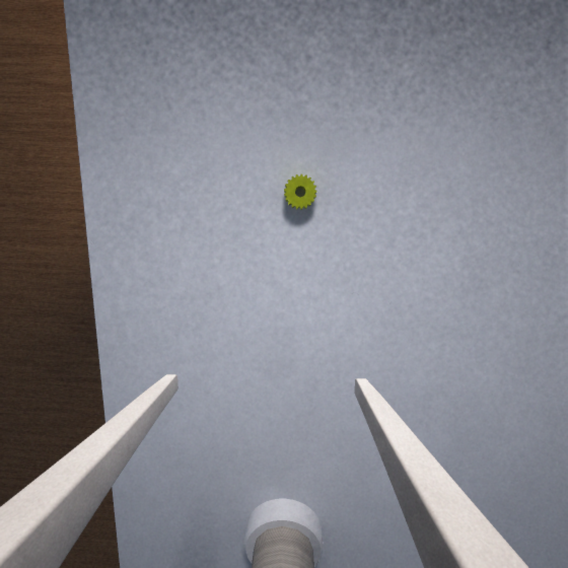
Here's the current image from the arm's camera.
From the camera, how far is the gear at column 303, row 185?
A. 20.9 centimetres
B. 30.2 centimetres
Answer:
A. 20.9 centimetres
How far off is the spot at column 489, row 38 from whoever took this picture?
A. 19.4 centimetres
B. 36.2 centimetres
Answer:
A. 19.4 centimetres
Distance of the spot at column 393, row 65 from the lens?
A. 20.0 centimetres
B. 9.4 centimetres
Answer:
A. 20.0 centimetres
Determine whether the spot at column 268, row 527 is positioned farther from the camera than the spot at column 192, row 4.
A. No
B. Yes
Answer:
B. Yes
